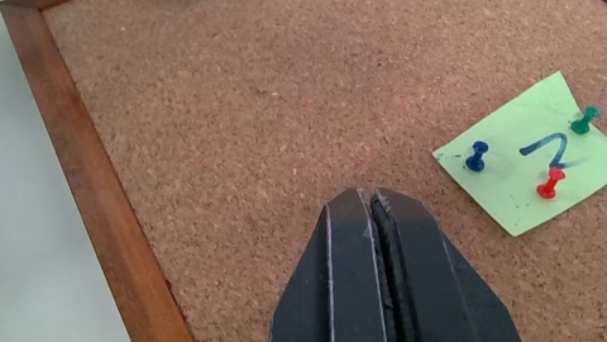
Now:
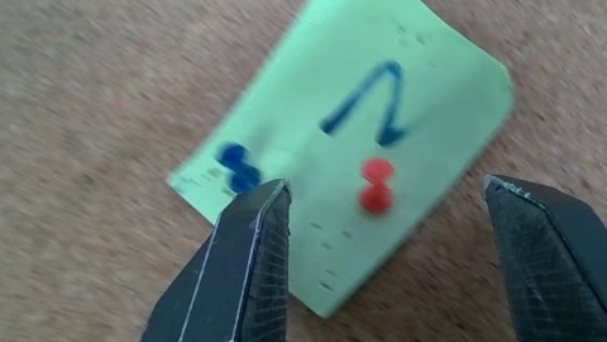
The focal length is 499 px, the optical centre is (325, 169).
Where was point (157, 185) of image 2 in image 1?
[423, 153]
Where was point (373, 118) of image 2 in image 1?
[549, 155]
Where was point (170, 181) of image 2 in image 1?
[432, 154]
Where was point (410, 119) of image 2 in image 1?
[569, 161]
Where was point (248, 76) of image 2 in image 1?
[479, 112]
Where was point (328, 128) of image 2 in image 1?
[523, 153]
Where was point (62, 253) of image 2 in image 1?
[371, 173]
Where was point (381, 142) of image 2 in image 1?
[552, 166]
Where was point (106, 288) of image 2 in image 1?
hidden
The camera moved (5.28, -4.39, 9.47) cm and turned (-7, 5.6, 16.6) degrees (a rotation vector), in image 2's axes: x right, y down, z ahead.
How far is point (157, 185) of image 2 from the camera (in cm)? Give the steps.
In image 1: (423, 153)
Lens distortion: small
Without the rotation = (423, 153) rotated by (7, -5.6, -16.6) degrees = (357, 72)
Shift in x = 357 - 157 = 200 px
Pixels from centre = 357 - 325 = 32 px
Depth = (focal length * move right - pixels from centre * move ahead) / shift = (499 * 5.28 - 32 * 9.47) / 200 = (2634.72 - 303.04) / 200 = 2331.68 / 200 = 11.7 cm
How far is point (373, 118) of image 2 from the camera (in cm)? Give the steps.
In image 1: (549, 155)
Lens distortion: small
Without the rotation = (549, 155) rotated by (7, -5.6, -16.6) degrees = (475, 40)
Shift in x = 475 - 373 = 102 px
Pixels from centre = 475 - 325 = 150 px
Depth = (focal length * move right - pixels from centre * move ahead) / shift = (499 * 5.28 - 150 * 9.47) / 102 = (2634.72 - 1420.5) / 102 = 1214.22 / 102 = 11.9 cm
